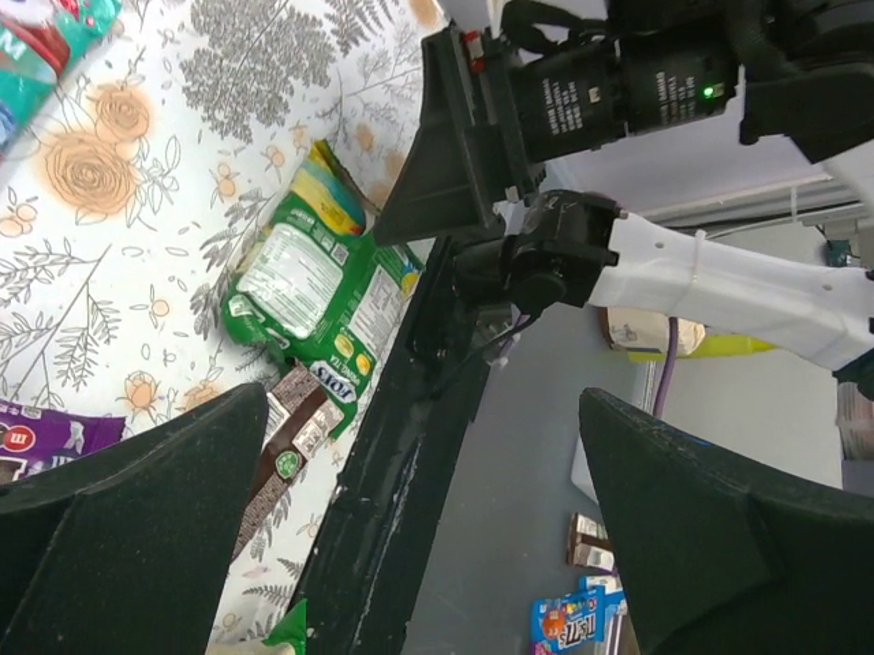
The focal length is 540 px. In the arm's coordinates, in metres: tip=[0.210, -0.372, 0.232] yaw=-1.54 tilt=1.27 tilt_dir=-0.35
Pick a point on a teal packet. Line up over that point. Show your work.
Teal packet: at (47, 34)
Spot straight below the gripper: (123, 418)
Gap right in the image ≈ -0.067 m
Gap up in the image ≈ 0.175 m
Image right, in the arm's axes = (cos(yaw), sin(yaw)) = (cos(-1.54), sin(-1.54)) = (0.031, -1.000)
Image up, in the arm's axes = (-sin(yaw), cos(yaw)) = (1.000, 0.031)
Move = gap right × image right + gap up × image up = -0.067 × (0.031, -1.000) + 0.175 × (1.000, 0.031) = (0.173, 0.072) m
New position = tip + move = (0.210, -0.372) + (0.173, 0.072) = (0.383, -0.300) m
Length of the move = √(0.173² + 0.072²) = 0.187 m
Lined up before the move (within 0.02 m)? 0.187 ≥ 0.02, so no
